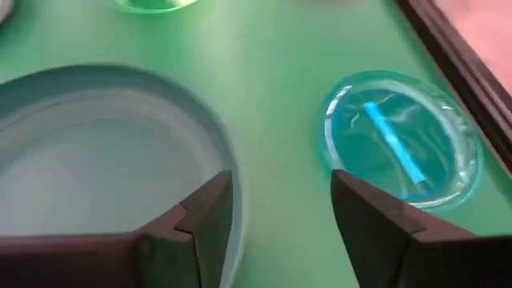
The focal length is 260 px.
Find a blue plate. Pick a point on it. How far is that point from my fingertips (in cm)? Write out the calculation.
Where the fingertips would meet: at (280, 188), depth ≈ 10.9 cm
Blue plate: at (400, 136), depth ≈ 25.4 cm
Ahead = object depth - fingertip depth = 25.4 - 10.9 = 14.5 cm
Right of the fingertips ≈ 13.2 cm
Down from the fingertips ≈ -2.7 cm
Total distance = √(ahead² + right² + down²) = √(14.5² + 13.2² + (-2.7)²) = 19.8 cm
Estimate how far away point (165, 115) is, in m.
0.233
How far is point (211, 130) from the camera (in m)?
0.221
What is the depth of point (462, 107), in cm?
27.8
